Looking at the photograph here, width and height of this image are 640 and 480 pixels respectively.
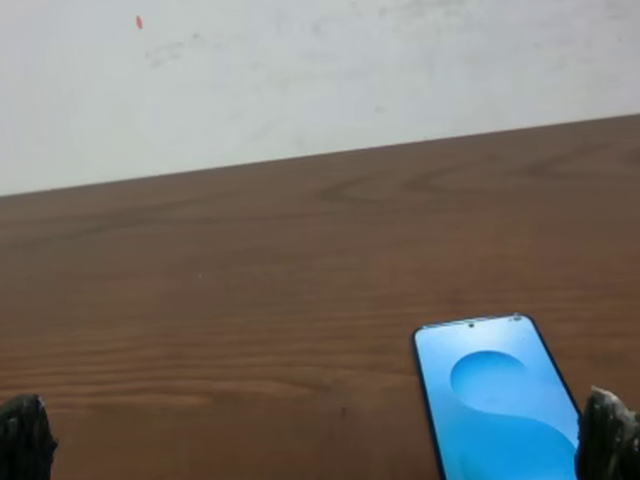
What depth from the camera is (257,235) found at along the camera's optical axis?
48.1 cm

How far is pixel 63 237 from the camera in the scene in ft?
1.751

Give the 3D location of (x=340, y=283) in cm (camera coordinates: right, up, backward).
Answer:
(1.5, -3.2, -40.6)

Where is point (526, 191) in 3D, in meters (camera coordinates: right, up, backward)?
(0.180, 0.042, -0.476)

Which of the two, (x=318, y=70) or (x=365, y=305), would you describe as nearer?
(x=365, y=305)

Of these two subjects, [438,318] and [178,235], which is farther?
[178,235]

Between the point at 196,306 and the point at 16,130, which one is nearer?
the point at 196,306

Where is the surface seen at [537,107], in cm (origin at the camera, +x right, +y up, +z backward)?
(23.0, 14.0, -57.4)

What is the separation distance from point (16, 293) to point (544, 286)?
0.416m

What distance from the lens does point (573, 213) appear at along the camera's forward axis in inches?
17.20

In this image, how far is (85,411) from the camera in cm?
33.4

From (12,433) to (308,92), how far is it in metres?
0.521

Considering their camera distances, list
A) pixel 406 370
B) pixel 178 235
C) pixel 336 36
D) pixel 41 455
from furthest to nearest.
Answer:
pixel 336 36 > pixel 178 235 > pixel 406 370 > pixel 41 455

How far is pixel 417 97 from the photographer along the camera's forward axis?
570 mm

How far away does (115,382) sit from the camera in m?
0.352

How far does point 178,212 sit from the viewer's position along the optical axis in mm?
543

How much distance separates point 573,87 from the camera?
0.563 metres

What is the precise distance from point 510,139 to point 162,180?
0.379 meters

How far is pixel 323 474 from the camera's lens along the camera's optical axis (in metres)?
0.273

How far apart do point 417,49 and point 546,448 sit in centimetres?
40.8

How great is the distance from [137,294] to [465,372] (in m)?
0.260

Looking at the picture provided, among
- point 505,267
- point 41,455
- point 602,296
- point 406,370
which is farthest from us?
point 505,267
